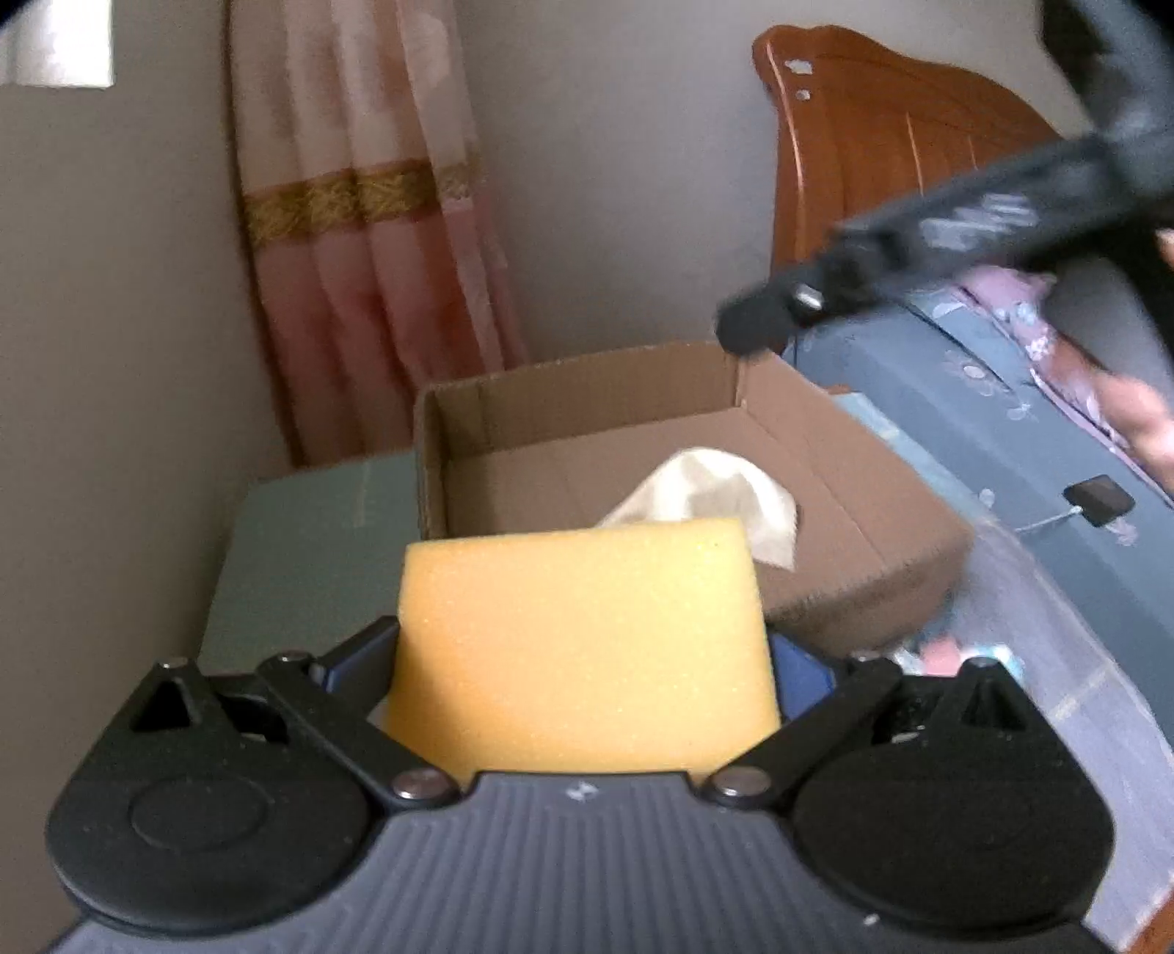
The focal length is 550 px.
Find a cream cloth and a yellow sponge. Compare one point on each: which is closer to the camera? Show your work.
Cream cloth: pixel (703, 481), depth ≈ 32.6 cm
Yellow sponge: pixel (580, 650), depth ≈ 12.0 cm
Compare the depths: 12.0 < 32.6
Answer: yellow sponge
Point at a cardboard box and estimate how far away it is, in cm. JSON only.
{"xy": [536, 448], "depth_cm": 41.8}
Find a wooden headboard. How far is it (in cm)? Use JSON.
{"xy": [874, 124], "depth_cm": 88.5}
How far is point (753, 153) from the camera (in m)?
1.015
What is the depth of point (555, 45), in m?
0.794
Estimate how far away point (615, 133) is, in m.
0.936
